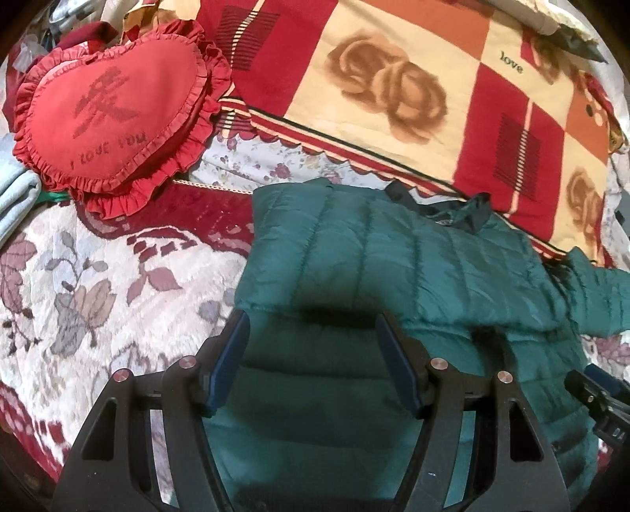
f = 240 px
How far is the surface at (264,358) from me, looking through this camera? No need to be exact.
about 15cm

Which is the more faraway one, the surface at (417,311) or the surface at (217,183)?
the surface at (217,183)

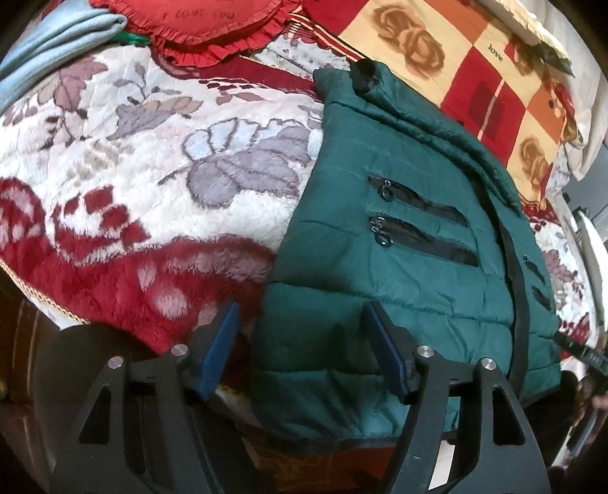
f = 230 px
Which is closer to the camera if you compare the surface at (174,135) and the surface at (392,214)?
the surface at (392,214)

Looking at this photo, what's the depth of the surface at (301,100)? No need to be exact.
about 28cm

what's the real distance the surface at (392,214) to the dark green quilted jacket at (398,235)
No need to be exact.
about 2cm

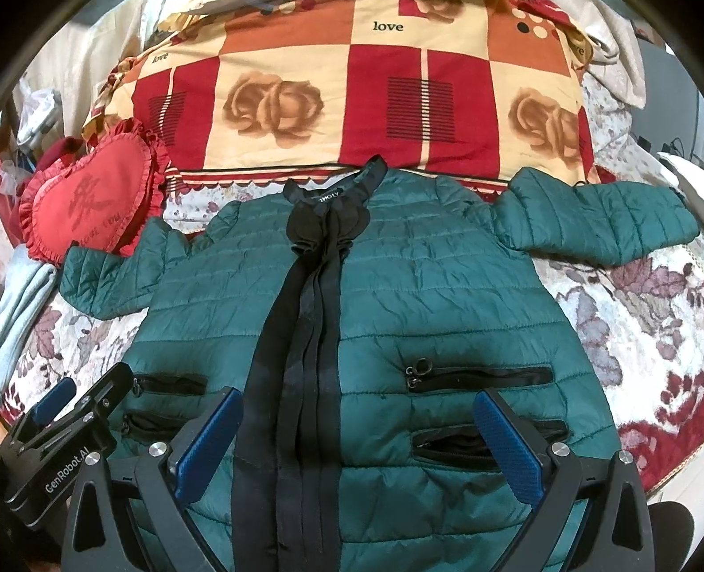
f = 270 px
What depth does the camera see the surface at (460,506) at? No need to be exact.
about 11cm

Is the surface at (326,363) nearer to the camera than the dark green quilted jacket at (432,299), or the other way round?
the surface at (326,363)

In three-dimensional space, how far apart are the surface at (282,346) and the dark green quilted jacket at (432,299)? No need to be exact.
about 12cm

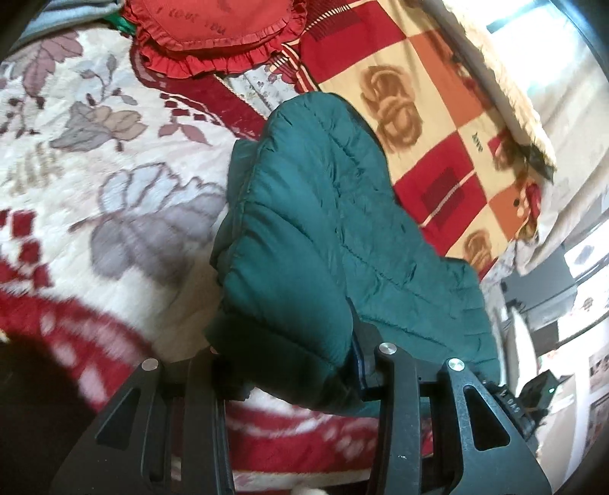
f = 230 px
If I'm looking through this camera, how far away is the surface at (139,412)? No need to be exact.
about 4cm

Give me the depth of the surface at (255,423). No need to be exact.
about 15cm

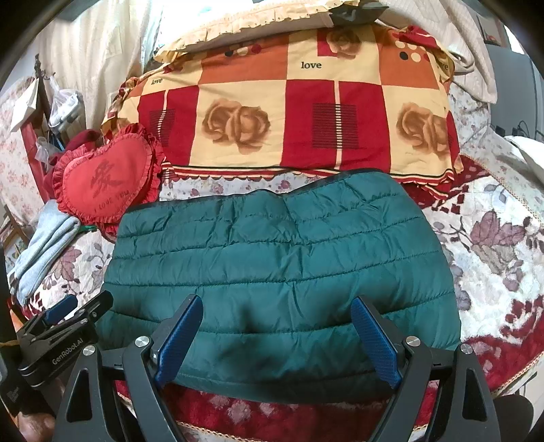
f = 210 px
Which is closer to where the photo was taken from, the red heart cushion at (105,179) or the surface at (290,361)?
the surface at (290,361)

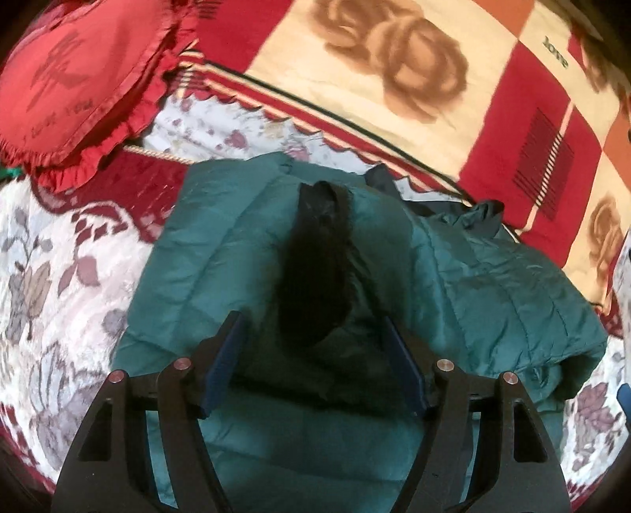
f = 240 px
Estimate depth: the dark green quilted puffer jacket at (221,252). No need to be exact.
about 14cm

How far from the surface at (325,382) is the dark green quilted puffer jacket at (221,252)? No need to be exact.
about 10cm

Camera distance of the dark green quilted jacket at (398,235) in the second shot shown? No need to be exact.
about 15cm

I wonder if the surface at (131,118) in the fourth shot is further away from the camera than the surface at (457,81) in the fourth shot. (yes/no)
no

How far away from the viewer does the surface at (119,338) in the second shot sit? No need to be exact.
about 11cm

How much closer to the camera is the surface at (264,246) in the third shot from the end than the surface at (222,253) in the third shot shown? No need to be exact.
24cm

